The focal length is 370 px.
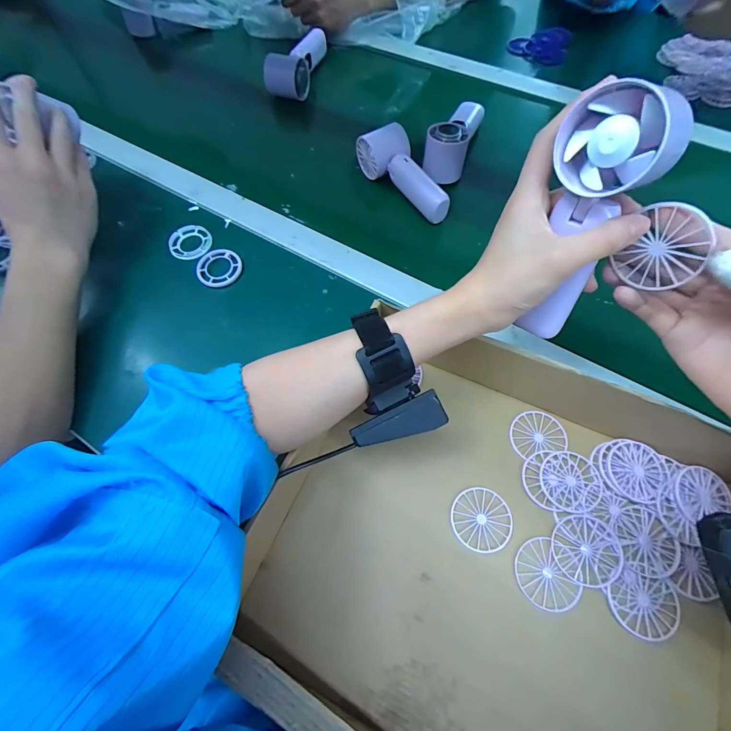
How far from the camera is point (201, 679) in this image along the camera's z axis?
0.170 metres

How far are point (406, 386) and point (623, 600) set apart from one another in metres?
0.236

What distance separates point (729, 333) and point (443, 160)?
371 mm

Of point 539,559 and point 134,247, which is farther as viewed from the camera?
point 134,247

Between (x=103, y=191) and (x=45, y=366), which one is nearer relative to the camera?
(x=45, y=366)

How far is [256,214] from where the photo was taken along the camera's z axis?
1.613 ft

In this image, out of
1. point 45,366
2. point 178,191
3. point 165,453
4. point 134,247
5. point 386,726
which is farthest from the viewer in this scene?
point 178,191

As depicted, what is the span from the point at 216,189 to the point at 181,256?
0.127 meters

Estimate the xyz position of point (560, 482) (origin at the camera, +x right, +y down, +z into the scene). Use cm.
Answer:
(16.9, 10.2, 31.8)

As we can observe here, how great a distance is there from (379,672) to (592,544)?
194mm

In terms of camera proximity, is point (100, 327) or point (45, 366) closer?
point (45, 366)

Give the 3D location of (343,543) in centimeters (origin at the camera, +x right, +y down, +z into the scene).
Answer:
(-1.9, 15.0, 30.9)

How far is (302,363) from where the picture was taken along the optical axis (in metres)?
0.246

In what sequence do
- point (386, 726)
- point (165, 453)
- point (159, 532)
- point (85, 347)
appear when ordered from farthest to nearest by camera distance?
point (85, 347) > point (386, 726) > point (165, 453) > point (159, 532)

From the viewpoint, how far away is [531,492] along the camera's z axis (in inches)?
12.52

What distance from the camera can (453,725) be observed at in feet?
0.838

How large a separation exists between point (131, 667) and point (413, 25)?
33.45 inches

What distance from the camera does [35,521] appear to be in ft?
0.570

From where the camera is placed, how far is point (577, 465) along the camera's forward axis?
324 millimetres

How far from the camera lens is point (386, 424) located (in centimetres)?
26.7

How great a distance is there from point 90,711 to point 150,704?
0.081 feet

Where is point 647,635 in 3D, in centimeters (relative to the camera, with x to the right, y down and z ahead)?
(20.9, 20.0, 27.1)

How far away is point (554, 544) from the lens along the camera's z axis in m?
0.301
